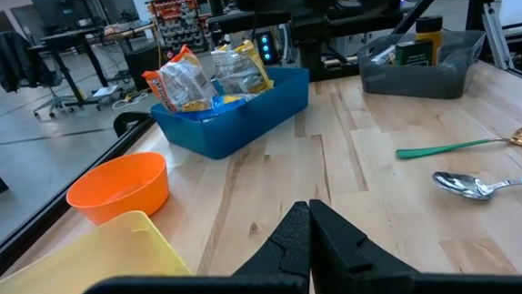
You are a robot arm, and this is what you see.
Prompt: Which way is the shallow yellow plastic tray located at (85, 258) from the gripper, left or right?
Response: Confirmed: left.

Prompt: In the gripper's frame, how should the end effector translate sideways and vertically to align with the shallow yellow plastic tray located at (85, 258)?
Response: Move 17.1 cm left and 10.3 cm down.

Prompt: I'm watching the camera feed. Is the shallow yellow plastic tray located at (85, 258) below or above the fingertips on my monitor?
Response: The shallow yellow plastic tray located at (85, 258) appears below the fingertips in the photo.

